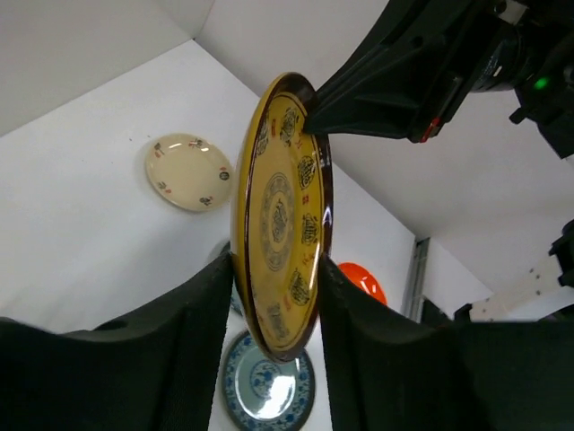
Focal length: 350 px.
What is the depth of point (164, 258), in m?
0.50
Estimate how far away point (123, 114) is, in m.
0.58
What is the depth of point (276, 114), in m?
0.18
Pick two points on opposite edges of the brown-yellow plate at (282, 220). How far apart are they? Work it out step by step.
Physical size ≈ 13.8 cm
Edges: (282, 75), (282, 361)
Size in pixels = 361 − 75 = 286 px
